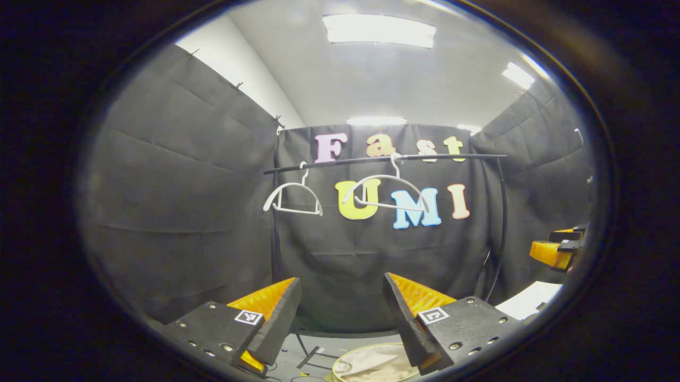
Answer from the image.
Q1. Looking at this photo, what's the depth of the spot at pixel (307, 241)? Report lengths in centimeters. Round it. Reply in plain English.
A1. In this image, the depth of the spot at pixel (307, 241) is roughly 115 centimeters.

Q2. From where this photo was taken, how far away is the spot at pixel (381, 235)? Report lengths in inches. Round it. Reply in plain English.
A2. The depth of the spot at pixel (381, 235) is 43 inches.

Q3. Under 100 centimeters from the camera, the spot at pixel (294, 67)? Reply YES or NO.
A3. NO.

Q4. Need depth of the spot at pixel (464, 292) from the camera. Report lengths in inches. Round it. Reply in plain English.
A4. The range from the camera to the spot at pixel (464, 292) is 30 inches.

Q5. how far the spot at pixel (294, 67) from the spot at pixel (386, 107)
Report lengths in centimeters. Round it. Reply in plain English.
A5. The 3D distance between the spot at pixel (294, 67) and the spot at pixel (386, 107) comes to 163 centimeters.

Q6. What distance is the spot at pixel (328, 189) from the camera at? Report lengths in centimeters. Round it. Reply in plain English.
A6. From where the picture was taken, the spot at pixel (328, 189) is about 130 centimeters away.

